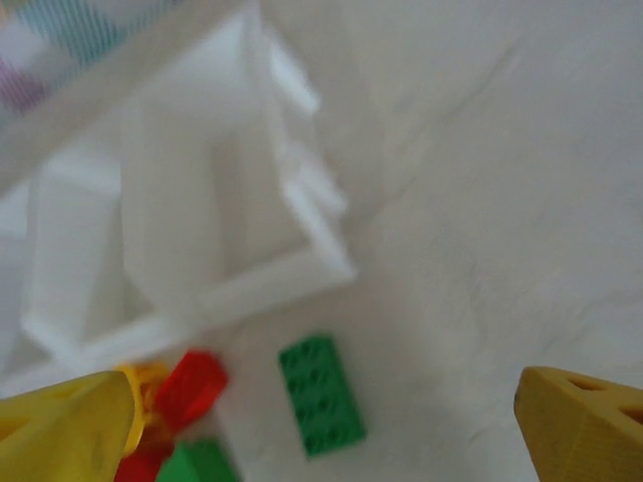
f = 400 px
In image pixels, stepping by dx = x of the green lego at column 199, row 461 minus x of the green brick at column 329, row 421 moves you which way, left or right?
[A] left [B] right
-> A
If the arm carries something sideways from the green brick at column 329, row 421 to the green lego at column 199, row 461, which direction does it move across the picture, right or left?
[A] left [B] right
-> A
